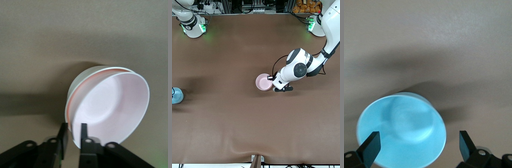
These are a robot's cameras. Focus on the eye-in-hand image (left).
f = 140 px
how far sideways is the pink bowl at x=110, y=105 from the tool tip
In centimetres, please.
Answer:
right 5.4
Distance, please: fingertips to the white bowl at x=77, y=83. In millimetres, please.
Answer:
65
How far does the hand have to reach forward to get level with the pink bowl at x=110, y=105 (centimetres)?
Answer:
5.8
